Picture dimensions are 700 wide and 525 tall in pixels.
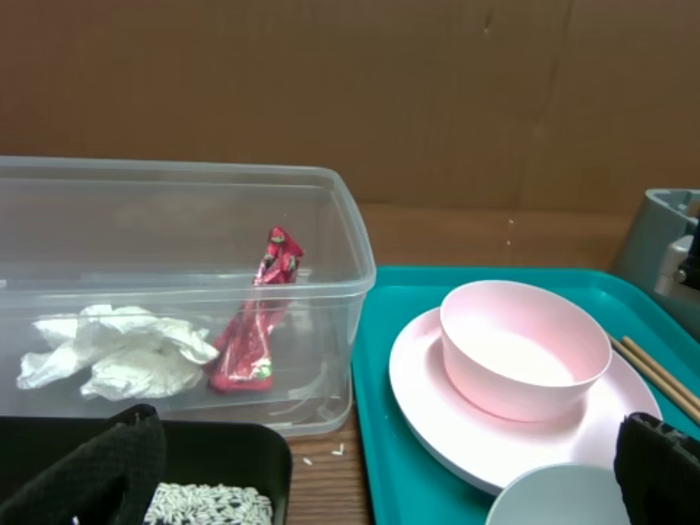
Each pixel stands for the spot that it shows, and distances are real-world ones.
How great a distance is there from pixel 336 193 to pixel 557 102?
1.220 feet

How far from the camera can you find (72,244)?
0.406 m

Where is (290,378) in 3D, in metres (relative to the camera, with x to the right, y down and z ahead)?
(-0.036, 0.073, 0.303)

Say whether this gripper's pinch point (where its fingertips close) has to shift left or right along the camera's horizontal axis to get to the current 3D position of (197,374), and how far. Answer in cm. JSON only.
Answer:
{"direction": "left", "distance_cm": 9.8}

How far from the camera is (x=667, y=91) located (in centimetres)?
58.1

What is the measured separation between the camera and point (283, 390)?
30.9cm

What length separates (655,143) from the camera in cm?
61.7

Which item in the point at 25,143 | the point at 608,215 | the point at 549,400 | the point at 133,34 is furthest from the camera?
the point at 608,215

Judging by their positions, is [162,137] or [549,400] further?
[162,137]

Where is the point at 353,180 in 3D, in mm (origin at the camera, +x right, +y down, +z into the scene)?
(6, -106, 616)

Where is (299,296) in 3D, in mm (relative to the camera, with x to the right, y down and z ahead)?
(-26, 18, 256)

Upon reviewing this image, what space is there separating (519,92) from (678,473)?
57.9 centimetres

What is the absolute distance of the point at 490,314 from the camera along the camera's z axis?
0.369 meters

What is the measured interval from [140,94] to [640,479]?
594 millimetres

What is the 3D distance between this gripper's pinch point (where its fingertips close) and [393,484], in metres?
0.199

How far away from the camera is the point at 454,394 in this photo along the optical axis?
12.60 inches

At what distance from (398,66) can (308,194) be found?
0.239 meters

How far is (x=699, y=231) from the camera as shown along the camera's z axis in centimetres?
18.7

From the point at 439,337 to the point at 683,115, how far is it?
517 mm

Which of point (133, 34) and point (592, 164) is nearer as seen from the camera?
point (133, 34)

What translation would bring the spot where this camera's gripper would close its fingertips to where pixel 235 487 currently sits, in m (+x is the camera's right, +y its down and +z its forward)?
(-0.069, 0.087, 0.165)

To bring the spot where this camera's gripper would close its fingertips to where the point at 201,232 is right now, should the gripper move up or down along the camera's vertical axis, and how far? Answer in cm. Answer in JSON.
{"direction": "up", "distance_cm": 5.9}

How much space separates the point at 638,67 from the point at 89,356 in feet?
2.153

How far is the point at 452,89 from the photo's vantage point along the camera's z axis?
56.4 centimetres

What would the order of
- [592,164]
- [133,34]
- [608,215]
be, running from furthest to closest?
[608,215], [592,164], [133,34]

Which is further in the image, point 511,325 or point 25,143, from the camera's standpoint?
point 25,143

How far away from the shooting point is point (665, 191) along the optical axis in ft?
1.546
